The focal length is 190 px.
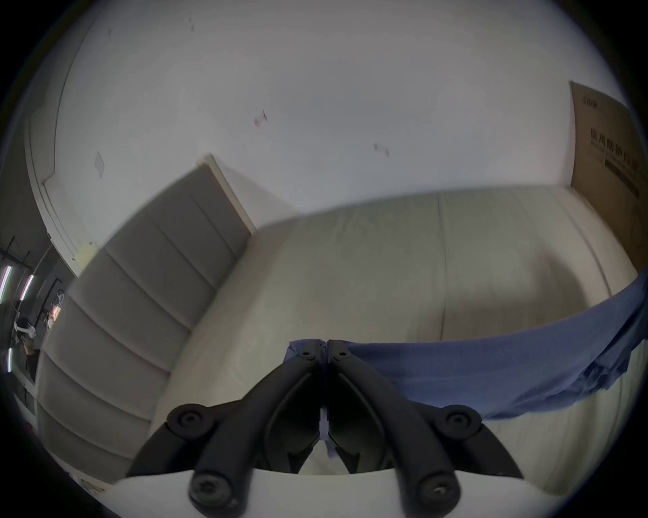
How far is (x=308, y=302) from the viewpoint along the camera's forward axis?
386 millimetres

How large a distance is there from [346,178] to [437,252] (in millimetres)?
396

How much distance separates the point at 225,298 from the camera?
0.505m

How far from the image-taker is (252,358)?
12.81 inches

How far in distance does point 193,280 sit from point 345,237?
1.546 feet

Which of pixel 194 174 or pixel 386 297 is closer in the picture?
pixel 386 297

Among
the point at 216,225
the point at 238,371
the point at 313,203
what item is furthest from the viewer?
the point at 313,203

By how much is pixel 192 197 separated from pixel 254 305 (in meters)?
0.425

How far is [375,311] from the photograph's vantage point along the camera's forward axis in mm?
318

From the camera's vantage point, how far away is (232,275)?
58.9 cm

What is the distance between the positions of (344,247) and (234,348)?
1.153 feet

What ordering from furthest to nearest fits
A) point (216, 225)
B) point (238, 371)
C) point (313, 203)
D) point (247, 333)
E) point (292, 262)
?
1. point (313, 203)
2. point (216, 225)
3. point (292, 262)
4. point (247, 333)
5. point (238, 371)

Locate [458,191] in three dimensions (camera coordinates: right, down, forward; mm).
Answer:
(423, -216, 483)

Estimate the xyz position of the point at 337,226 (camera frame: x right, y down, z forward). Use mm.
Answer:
(39, -98, 562)

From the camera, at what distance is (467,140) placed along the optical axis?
0.410 m

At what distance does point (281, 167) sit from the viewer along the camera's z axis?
0.619 metres

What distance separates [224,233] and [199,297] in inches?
9.91

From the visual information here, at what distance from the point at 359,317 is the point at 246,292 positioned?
1.056ft

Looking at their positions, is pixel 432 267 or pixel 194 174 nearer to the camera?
pixel 432 267

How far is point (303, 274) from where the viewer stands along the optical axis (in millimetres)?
456

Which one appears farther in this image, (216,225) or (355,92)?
(216,225)

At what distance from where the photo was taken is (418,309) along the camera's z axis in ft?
0.947

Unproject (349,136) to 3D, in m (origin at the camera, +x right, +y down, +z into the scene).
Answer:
(0.078, -0.380, 0.507)
